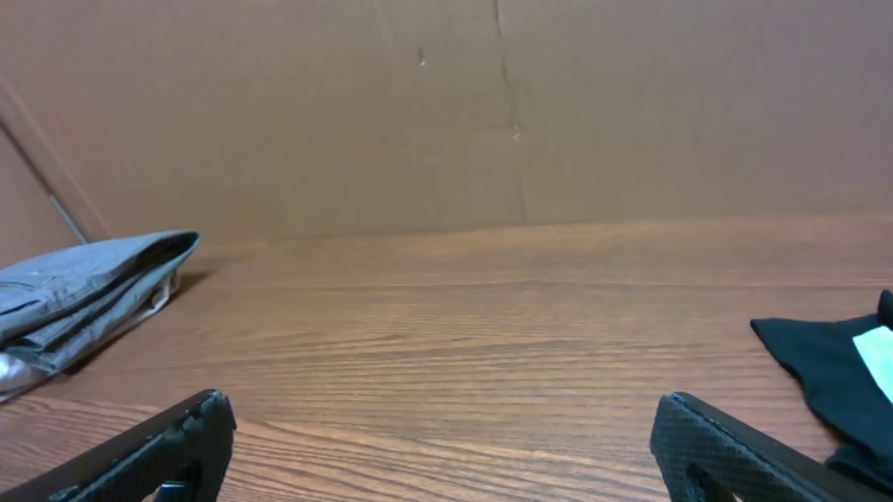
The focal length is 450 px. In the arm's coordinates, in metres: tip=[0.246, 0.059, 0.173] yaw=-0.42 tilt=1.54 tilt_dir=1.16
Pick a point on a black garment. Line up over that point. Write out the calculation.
Black garment: at (811, 347)
Spot straight below the gripper: below the image
Gap right in the image ~ 0.241 m
Gap up in the image ~ 0.195 m
Image right, in the arm's axes = (cos(yaw), sin(yaw)) = (cos(-0.42), sin(-0.42)) = (0.913, -0.408)
Image up, in the arm's axes = (-sin(yaw), cos(yaw)) = (0.408, 0.913)
Move = gap right * image right + gap up * image up = 0.241 * (0.913, -0.408) + 0.195 * (0.408, 0.913) = (0.300, 0.080) m
New position = tip + move = (0.246, 0.059) + (0.300, 0.080) = (0.546, 0.139) m
Distance to move = sqrt(0.300**2 + 0.080**2) = 0.310 m
Lined up already (within 0.02 m)? 0.310 >= 0.02, so no
